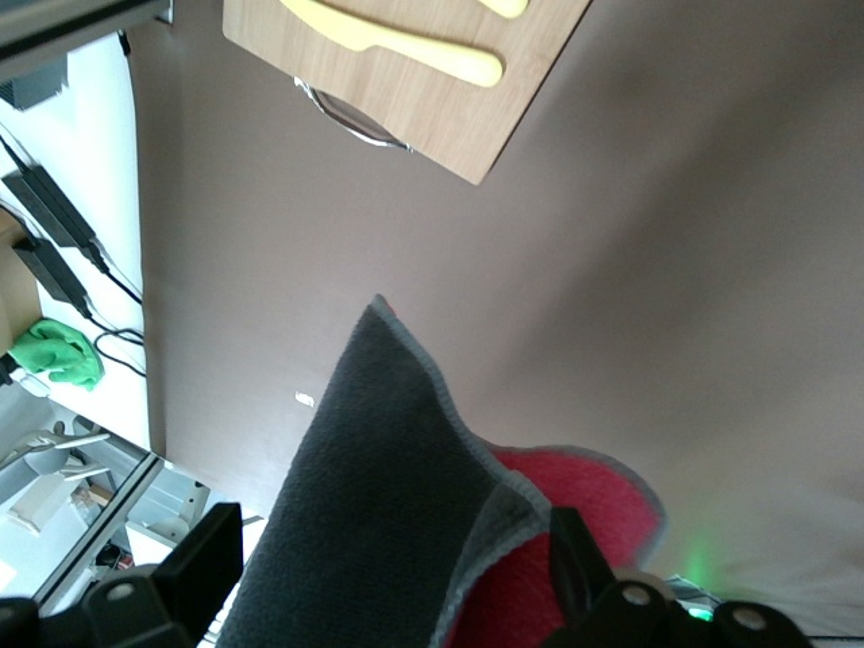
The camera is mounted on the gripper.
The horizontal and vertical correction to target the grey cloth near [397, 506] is 0.1 cm to the left and 0.2 cm up.
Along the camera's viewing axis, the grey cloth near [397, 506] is 16.6 cm out.
